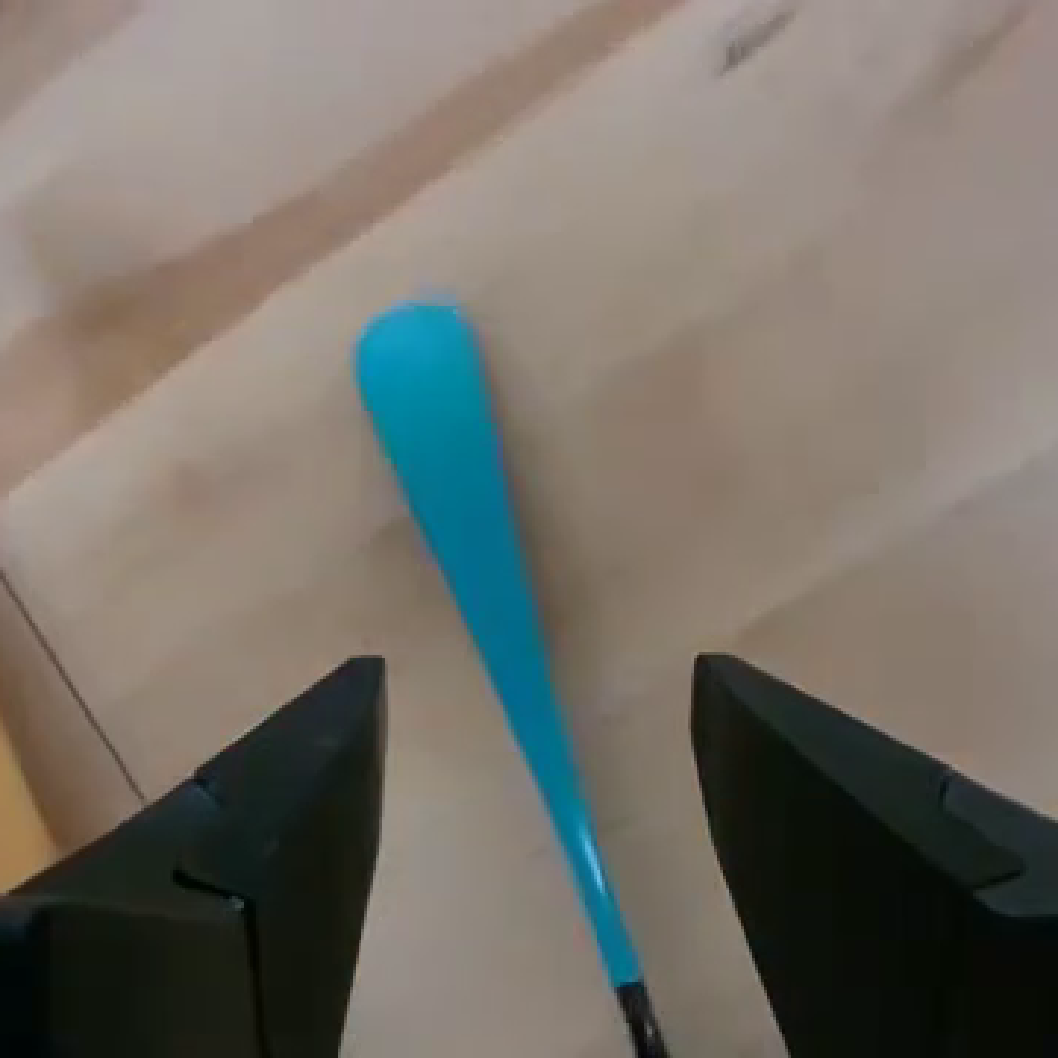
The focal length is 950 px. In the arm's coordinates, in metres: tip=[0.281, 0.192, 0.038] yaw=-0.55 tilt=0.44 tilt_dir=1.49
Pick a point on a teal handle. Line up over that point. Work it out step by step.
Teal handle: pixel (471, 545)
Going straight down, the gripper lands at: (584, 666)
Error right in the picture ≈ -0.018 m
Error up in the picture ≈ 0.020 m
Picture right, in the arm's axes = (cos(yaw), sin(yaw)) = (cos(-0.55), sin(-0.55)) = (0.853, -0.523)
Picture up, in the arm's axes = (-sin(yaw), cos(yaw)) = (0.523, 0.853)
Move = error right × picture right + error up × picture up = -0.018 × (0.853, -0.523) + 0.020 × (0.523, 0.853) = (-0.005, 0.026) m
New position = tip + move = (0.281, 0.192) + (-0.005, 0.026) = (0.276, 0.218) m
Distance to move = √((-0.005)² + 0.026²) = 0.026 m
Lined up to begin with (within 0.02 m)? 0.026 ≥ 0.02, so no
